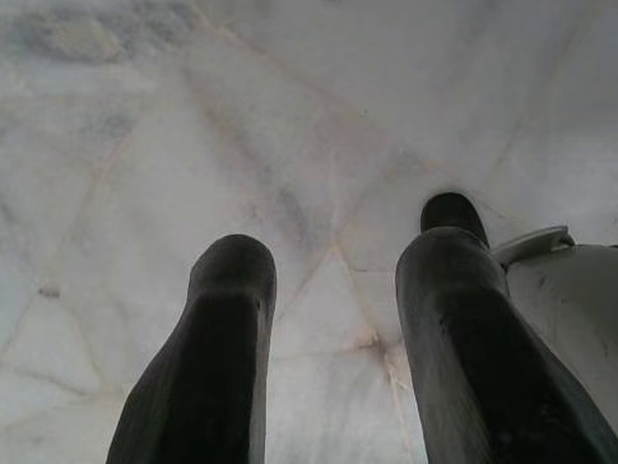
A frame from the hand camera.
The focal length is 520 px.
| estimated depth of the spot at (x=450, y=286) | 8.0 cm |
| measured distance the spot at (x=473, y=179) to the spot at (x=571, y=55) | 16.7 cm |
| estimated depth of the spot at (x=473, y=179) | 59.1 cm |
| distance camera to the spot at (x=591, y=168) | 57.6 cm |
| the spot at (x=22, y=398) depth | 71.4 cm |
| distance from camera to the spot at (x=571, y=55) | 56.8 cm |
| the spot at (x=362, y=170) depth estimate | 60.7 cm |
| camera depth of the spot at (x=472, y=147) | 58.8 cm |
